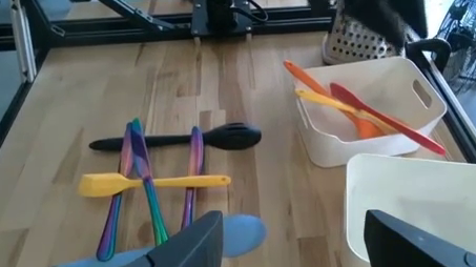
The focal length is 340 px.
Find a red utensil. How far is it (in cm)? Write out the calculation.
Location: (340, 91)
Edges: (330, 86), (444, 154)
Apparent size = √((444 − 330)² + (154 − 86)²) = 133 px
Actual size ≈ 19.8 cm
Depth = focal length × actual size / apparent size = 340 × 19.8 / 133 = 50.6 cm
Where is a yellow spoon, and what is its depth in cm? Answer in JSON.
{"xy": [100, 184], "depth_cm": 45.9}
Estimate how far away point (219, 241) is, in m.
0.096
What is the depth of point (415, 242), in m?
0.080
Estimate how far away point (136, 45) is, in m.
0.707
